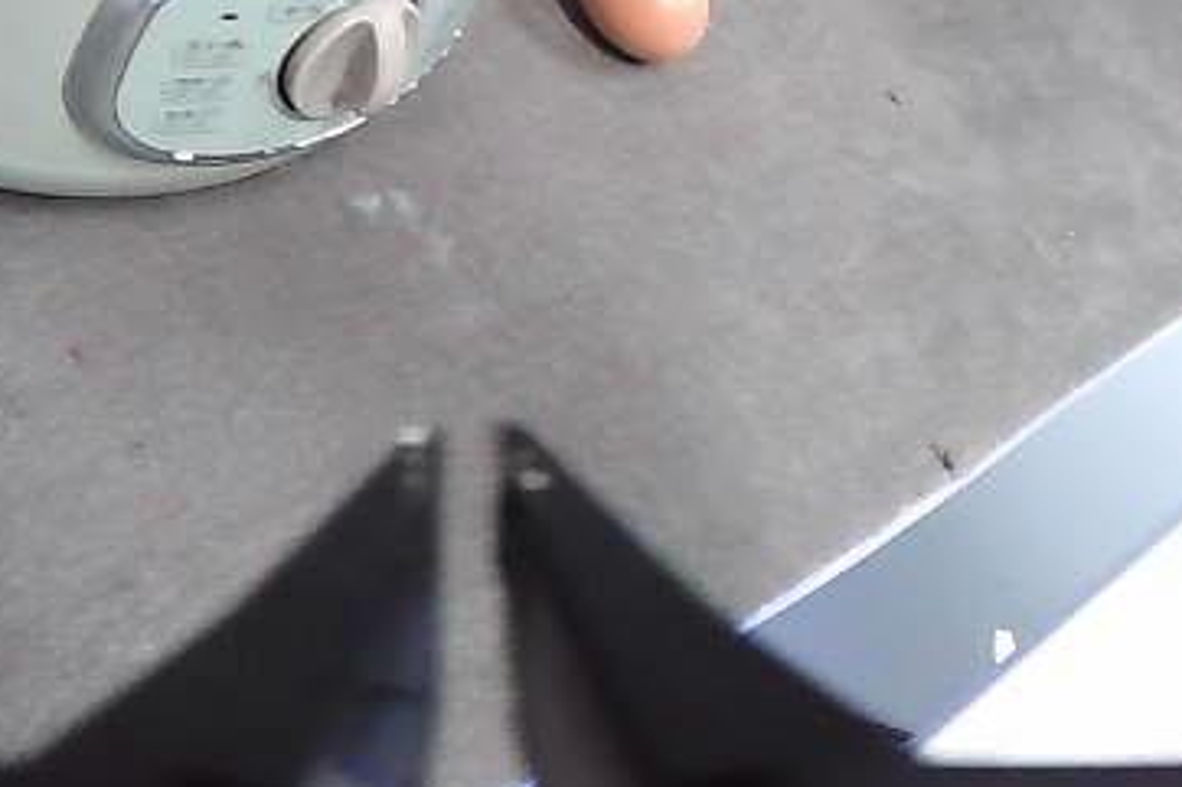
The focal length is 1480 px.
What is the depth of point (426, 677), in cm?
11.5
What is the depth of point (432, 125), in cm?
47.4
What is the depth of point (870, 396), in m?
0.487
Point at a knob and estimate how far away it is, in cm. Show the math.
Position in the image: (351, 66)
Endpoints: (284, 96), (415, 30)
Size in pixels = √((415 - 284)² + (96 - 30)²) = 147 px
Real size ≈ 3.6 cm
Depth = focal length × real size / size in pixels = 1480 × 3.6 / 147 = 36.2 cm
